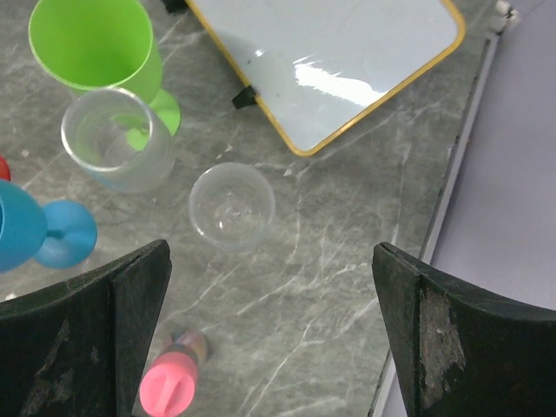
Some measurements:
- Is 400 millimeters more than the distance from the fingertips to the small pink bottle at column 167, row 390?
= yes
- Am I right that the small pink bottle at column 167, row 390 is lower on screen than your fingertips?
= yes
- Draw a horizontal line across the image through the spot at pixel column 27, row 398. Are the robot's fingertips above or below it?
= above
